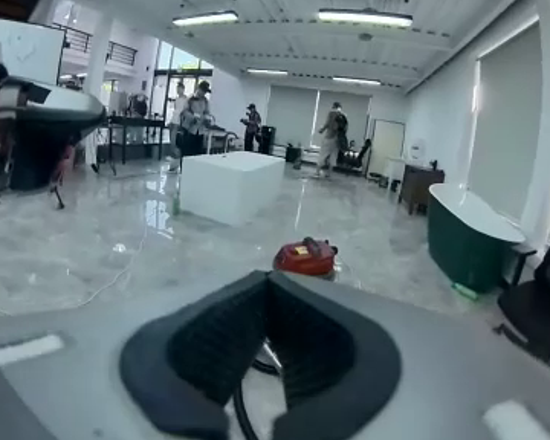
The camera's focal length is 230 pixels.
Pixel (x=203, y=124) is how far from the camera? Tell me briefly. Somewhere near 3.06 meters.
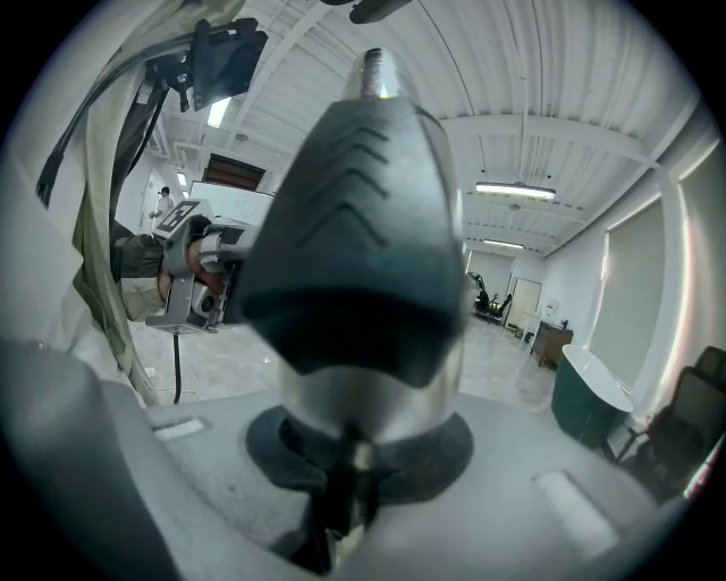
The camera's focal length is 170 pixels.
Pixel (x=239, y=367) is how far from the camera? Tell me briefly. Somewhere near 1.13 meters.
